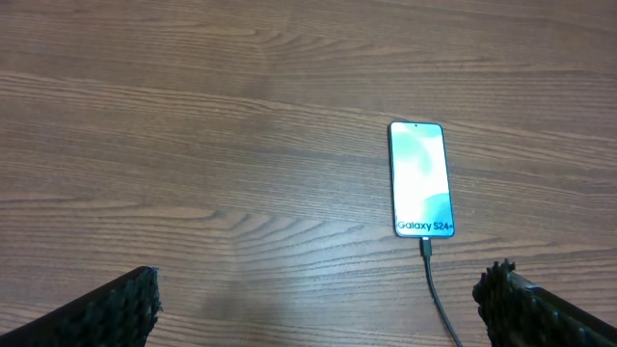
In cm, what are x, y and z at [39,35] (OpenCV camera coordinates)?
(-38.8, -19.9, 44.5)

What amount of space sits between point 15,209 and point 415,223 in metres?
0.480

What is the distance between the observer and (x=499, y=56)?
49.6 cm

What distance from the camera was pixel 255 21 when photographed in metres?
0.481

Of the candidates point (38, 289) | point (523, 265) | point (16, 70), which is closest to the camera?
point (38, 289)

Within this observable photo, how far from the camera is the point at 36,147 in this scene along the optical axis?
0.392m

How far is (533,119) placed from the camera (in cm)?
46.1

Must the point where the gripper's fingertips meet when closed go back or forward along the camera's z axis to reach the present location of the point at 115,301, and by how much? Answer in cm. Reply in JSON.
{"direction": "back", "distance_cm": 2.6}

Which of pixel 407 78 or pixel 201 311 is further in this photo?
pixel 407 78

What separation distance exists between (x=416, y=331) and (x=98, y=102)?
49.5cm

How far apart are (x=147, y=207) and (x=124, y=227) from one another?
1.30 inches

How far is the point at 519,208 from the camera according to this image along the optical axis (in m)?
0.413

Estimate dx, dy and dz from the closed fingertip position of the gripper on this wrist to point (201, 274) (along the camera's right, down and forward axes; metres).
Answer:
(-0.123, 0.081, 0.263)

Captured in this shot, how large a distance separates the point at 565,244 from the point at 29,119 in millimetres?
716

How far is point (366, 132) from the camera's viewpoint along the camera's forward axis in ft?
1.419

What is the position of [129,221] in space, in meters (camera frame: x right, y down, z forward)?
(-0.214, 0.056, 0.371)

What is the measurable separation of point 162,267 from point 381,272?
25.5 cm

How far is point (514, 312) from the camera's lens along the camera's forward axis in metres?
0.082

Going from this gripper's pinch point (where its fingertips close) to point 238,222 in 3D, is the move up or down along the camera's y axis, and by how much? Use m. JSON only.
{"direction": "down", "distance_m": 0.025}

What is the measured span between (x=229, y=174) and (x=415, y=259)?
0.253 m

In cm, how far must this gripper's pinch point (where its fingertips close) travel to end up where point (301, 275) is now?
28.4

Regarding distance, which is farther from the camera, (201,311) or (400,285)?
(400,285)

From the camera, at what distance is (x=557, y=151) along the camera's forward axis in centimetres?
44.6

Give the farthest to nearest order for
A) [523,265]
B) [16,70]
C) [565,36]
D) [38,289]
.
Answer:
[565,36], [16,70], [523,265], [38,289]

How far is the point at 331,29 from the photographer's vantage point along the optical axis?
48.7 centimetres

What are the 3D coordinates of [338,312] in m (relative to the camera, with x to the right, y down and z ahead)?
(0.034, 0.158, 0.355)

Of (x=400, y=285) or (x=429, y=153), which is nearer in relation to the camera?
(x=400, y=285)
